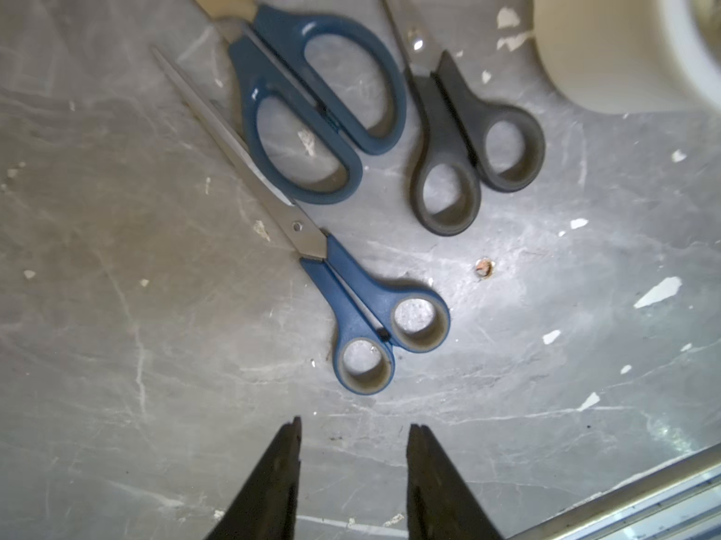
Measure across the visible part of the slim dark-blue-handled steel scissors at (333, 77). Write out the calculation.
Real size ~ 6.4 cm
Edges: (241, 110), (392, 57)
Size in pixels = sqrt((392 - 241)**2 + (110 - 57)**2) = 160 px
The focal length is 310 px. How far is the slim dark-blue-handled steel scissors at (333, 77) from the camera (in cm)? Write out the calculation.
Distance = focal length * real size / size in pixels = 310 * 6.4 / 160 = 12.4 cm
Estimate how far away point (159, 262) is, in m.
0.143
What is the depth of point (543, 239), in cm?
15.5
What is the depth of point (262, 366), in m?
0.162
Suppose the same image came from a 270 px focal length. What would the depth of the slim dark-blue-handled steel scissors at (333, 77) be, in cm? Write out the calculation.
Distance = focal length * real size / size in pixels = 270 * 6.4 / 160 = 10.8 cm
